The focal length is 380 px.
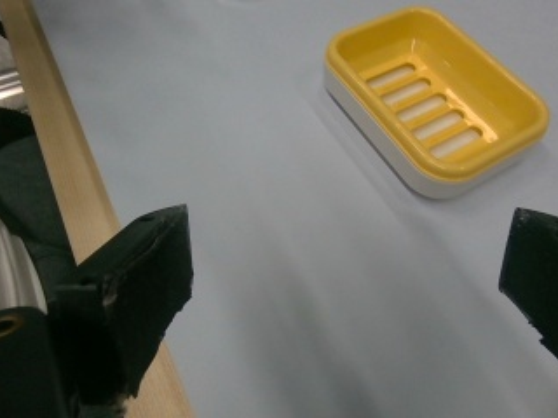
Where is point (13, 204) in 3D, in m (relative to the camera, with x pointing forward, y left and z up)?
(0.303, 0.201, 0.003)

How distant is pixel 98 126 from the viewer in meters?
0.27

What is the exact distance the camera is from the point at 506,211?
221 millimetres

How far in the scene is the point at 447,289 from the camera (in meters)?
0.20

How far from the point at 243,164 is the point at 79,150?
4.72 inches

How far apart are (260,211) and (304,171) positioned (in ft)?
0.13

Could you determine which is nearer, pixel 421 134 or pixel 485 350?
pixel 485 350

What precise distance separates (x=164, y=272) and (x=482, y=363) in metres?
0.18

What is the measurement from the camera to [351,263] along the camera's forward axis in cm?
21.0

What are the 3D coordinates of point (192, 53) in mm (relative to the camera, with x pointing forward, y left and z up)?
(298, 66, 121)

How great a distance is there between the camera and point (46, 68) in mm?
300

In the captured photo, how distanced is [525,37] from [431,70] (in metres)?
0.11

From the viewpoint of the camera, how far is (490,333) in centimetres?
18.8

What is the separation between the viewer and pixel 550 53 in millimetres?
287

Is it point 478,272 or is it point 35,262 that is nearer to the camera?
point 478,272

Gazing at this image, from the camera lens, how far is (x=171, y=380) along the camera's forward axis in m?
0.20

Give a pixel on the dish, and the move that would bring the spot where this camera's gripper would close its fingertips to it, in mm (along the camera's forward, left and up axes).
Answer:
(436,96), offset (144, -92, 85)

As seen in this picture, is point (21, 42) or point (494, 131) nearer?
point (494, 131)
